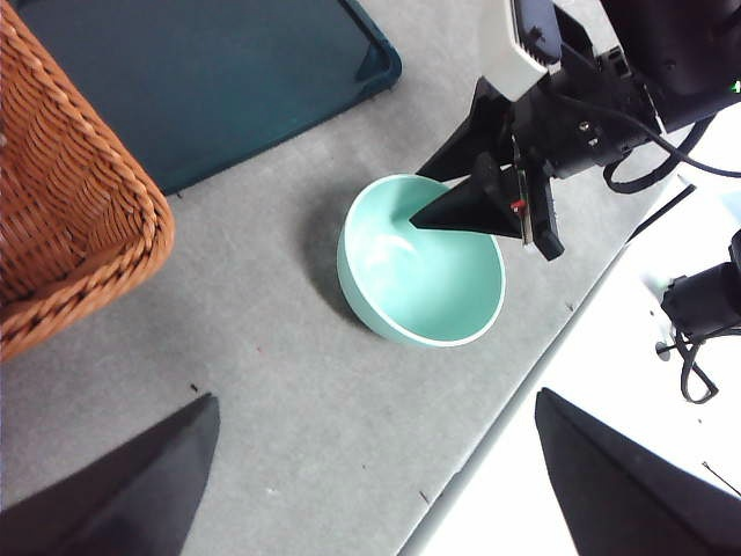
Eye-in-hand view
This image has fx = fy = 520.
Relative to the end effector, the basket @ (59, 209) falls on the left.
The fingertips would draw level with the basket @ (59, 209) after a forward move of 17 cm.
